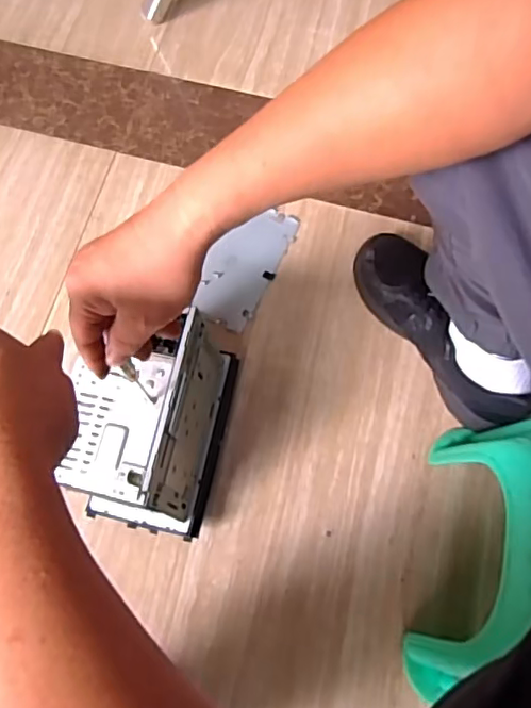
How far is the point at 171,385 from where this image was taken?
541mm

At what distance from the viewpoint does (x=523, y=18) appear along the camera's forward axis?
29.0 cm

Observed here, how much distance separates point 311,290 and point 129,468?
0.373 meters

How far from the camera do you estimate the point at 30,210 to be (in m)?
0.784

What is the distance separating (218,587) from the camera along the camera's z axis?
685 millimetres

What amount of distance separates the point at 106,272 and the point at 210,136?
0.561 meters

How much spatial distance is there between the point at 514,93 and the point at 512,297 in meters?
0.154

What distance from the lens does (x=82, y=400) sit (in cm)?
54.2

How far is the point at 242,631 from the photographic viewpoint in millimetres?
677

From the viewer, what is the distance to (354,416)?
29.75 inches

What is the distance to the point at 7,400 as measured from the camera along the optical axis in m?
0.228

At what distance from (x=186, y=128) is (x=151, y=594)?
60.6 centimetres

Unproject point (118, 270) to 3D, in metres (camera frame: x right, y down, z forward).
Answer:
(-0.090, -0.052, 0.353)

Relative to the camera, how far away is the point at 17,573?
0.185 metres

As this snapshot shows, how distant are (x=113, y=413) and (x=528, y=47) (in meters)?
0.403

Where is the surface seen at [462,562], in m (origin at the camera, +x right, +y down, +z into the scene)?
(0.197, 0.214, 0.732)

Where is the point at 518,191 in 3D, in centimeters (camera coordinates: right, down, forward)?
(15.1, -10.5, 40.1)
